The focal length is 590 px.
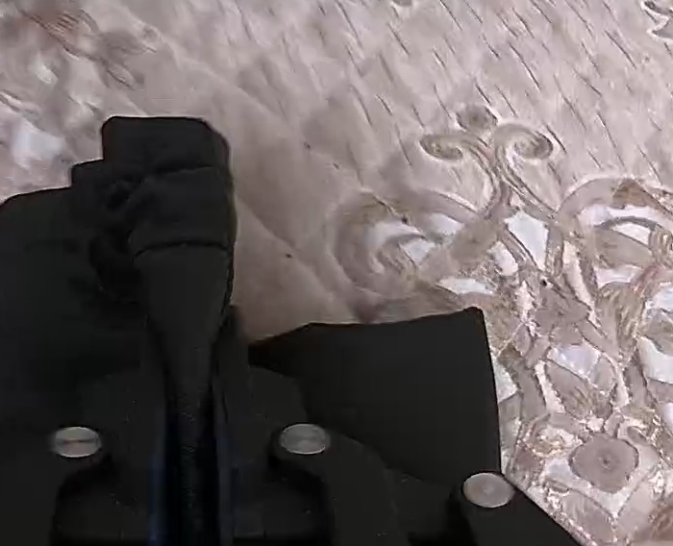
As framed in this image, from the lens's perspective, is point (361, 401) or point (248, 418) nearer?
point (248, 418)

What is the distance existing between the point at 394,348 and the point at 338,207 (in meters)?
0.050

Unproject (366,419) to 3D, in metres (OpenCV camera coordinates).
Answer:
(0.007, 0.031, 0.123)

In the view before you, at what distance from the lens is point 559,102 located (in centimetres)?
17.1

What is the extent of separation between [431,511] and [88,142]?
16.1 centimetres

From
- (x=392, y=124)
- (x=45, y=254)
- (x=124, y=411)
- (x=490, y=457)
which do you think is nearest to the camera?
(x=124, y=411)

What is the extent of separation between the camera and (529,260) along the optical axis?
0.154 m

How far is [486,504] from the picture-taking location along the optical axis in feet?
0.244

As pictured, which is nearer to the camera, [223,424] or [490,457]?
[223,424]

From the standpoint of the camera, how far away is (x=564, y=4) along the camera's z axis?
0.185m

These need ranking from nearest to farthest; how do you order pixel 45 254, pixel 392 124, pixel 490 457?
pixel 490 457, pixel 45 254, pixel 392 124

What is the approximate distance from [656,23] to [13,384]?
9.29 inches

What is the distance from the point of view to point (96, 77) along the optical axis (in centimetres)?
19.2

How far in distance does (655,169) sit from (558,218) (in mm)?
39

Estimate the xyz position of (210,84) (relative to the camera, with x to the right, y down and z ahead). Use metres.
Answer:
(-0.041, -0.062, 0.185)

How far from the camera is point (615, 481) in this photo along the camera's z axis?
131 mm

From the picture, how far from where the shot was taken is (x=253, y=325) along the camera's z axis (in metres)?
0.155

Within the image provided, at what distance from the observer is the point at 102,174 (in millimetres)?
134

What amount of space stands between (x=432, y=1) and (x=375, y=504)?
17.2 cm

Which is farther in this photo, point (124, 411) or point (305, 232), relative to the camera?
point (305, 232)

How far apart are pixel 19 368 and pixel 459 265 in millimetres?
118

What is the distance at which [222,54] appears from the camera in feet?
0.620

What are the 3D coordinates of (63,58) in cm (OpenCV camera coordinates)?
(-10.3, -8.2, 19.8)
